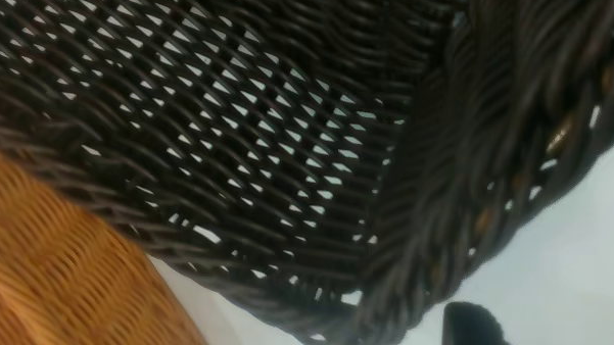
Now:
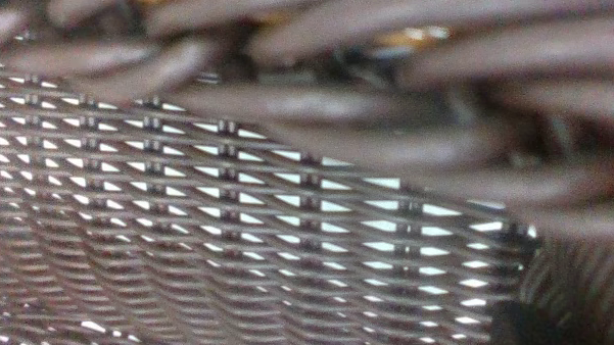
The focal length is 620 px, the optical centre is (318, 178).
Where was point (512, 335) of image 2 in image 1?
on the gripper
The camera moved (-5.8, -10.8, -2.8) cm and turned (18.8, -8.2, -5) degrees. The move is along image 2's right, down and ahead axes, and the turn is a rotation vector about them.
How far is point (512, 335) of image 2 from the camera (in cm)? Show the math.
Match in image 1: it moves with the camera, so can't triangulate
Depth: about 11.0 cm
